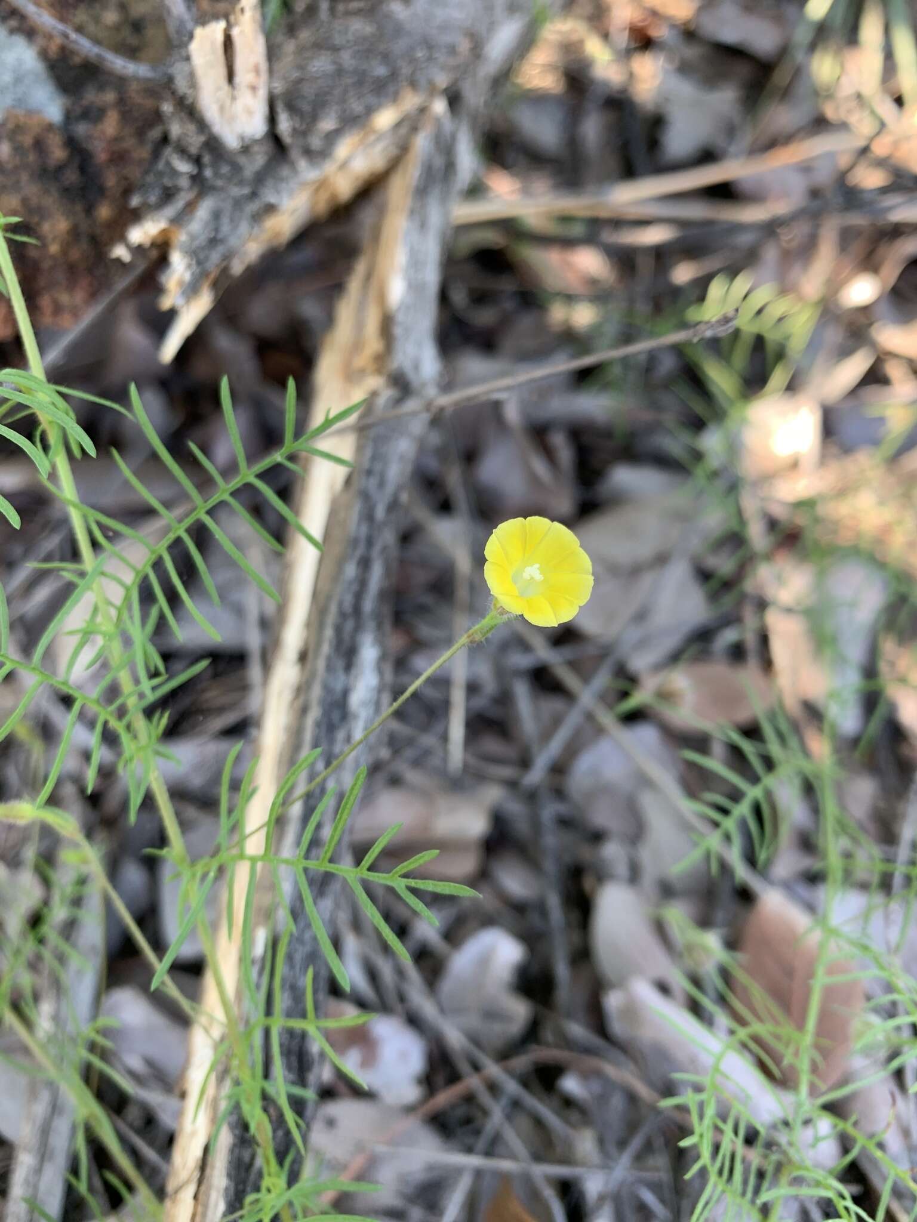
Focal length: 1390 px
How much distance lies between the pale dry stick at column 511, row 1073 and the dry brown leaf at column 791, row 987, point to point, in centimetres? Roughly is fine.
6 centimetres
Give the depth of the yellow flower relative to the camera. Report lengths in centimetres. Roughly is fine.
21 centimetres
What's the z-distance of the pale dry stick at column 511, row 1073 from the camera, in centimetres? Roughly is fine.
29 centimetres
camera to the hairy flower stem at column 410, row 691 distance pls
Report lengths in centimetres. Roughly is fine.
19 centimetres
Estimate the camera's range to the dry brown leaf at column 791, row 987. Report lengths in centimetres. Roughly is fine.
28 centimetres
